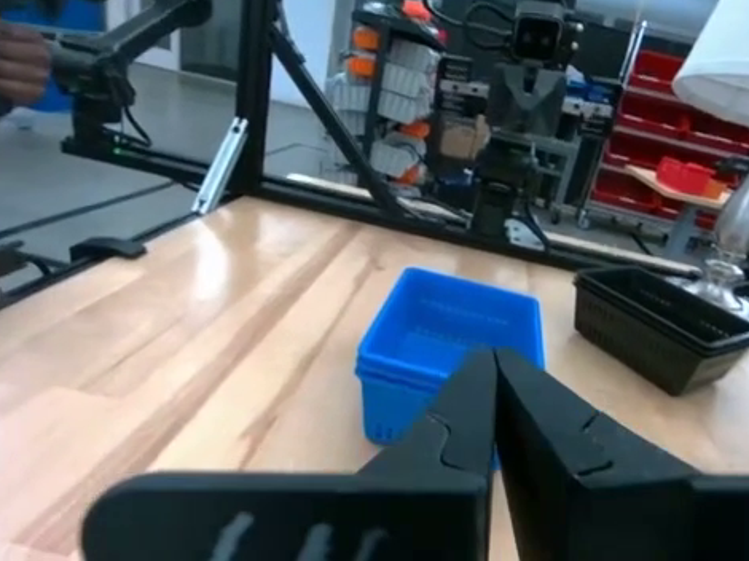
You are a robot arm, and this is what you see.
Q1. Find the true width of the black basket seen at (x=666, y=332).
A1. ~6.0 inches

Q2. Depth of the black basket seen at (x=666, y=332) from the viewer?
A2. ~17.9 inches

